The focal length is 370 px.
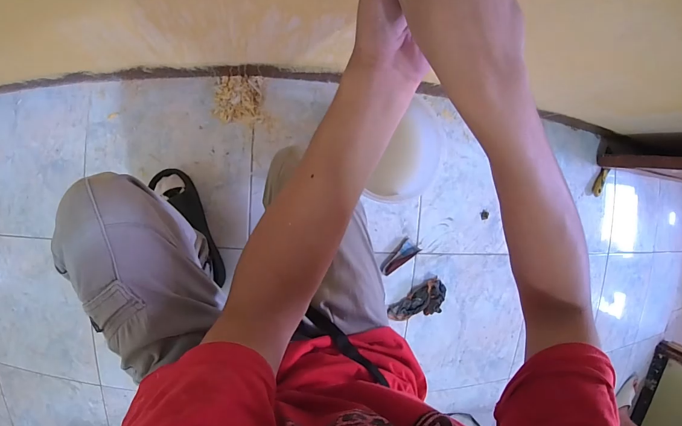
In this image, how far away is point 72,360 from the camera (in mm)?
738

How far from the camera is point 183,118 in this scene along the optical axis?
758 mm

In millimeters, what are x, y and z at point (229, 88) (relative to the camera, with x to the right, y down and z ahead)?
(-237, -276, 754)

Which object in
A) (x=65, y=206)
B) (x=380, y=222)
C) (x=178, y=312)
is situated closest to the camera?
(x=65, y=206)

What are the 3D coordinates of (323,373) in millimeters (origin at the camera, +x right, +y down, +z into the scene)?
(-18, 206, 446)

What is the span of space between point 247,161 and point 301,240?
1.706ft

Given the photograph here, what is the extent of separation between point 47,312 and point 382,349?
2.783ft

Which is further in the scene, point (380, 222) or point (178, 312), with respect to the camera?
point (380, 222)

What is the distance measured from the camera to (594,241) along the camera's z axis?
1068 millimetres

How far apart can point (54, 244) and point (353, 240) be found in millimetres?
413

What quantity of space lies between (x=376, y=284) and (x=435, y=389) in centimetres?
59.4

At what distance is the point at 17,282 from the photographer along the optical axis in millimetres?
699

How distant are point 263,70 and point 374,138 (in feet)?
1.733

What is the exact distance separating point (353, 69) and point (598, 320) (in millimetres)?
1356

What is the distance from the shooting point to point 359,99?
28.3 centimetres

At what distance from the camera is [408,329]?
0.915 meters

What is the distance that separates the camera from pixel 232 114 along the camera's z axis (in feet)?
2.512

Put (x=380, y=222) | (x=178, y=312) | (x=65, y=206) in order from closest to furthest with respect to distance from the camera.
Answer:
(x=65, y=206)
(x=178, y=312)
(x=380, y=222)

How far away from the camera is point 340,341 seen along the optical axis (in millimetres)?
504

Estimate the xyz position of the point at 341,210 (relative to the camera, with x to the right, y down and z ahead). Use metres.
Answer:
(0.000, -0.002, 0.317)

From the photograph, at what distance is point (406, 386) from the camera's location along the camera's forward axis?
49.9 cm

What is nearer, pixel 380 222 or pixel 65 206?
pixel 65 206

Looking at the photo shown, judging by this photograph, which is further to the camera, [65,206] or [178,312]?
[178,312]
